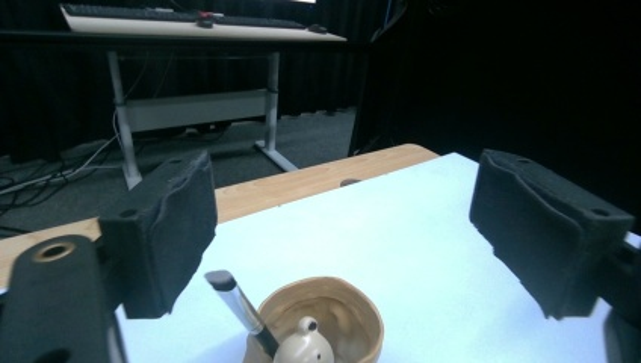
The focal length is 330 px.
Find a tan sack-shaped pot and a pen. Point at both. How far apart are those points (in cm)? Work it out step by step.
Tan sack-shaped pot: at (324, 298), depth ~ 22.3 cm
Pen: at (221, 280), depth ~ 11.9 cm
Gap in the image plane ~ 5.8 cm
Depth gap = 22.3 - 11.9 = 10.4 cm
Distance = sqrt(gap in the image plane**2 + depth gap**2) = sqrt(5.8**2 + 10.4**2) = 11.9 cm
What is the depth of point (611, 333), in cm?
6.1
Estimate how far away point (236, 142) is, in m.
2.098
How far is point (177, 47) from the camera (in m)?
0.978
